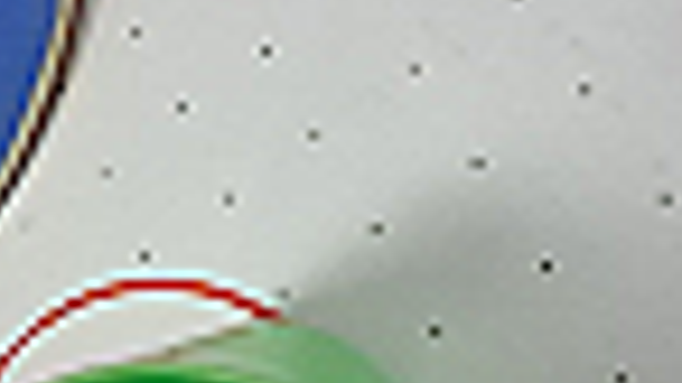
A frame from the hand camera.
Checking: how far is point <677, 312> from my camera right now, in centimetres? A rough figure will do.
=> 14
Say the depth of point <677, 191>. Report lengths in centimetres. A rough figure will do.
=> 14
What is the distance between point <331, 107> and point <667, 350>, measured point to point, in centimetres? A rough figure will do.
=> 7
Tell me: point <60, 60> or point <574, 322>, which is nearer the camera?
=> point <574, 322>
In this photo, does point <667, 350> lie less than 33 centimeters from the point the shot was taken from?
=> yes
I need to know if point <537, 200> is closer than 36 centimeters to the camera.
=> yes
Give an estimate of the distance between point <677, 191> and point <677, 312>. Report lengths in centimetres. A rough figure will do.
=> 2
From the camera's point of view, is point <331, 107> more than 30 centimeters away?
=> no
